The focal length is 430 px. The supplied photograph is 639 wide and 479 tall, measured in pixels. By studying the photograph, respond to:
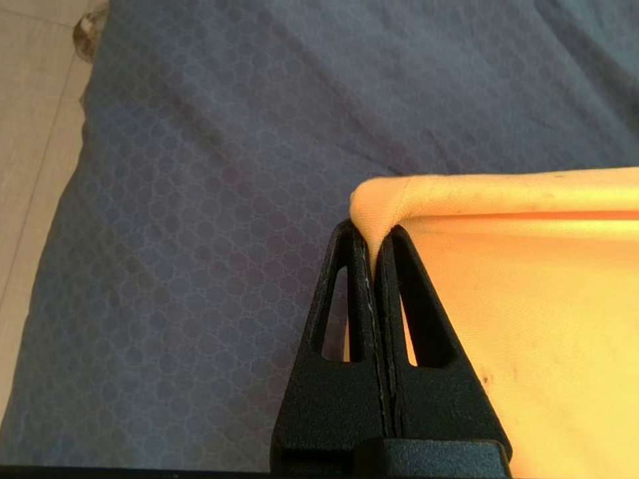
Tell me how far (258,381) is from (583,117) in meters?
0.19

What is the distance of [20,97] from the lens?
2.490 ft

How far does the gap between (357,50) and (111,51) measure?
11.3 cm

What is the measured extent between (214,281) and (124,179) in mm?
61

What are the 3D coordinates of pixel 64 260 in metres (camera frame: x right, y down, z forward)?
(-0.109, 0.009, 0.188)

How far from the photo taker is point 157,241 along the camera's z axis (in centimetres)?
16.9

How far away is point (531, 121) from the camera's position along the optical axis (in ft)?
0.65

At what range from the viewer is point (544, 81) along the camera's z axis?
20.5cm

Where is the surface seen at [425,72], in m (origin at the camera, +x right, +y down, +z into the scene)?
(0.048, -0.075, 0.193)

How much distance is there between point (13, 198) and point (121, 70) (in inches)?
27.36

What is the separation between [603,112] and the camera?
0.21m

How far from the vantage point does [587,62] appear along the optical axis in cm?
21.3

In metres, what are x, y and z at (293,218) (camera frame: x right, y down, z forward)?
(-0.010, -0.008, 0.167)

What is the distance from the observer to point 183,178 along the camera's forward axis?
173 mm

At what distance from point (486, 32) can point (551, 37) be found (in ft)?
0.12

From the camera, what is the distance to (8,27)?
0.76 meters

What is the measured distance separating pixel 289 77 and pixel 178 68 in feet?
0.16

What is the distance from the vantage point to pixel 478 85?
197 mm
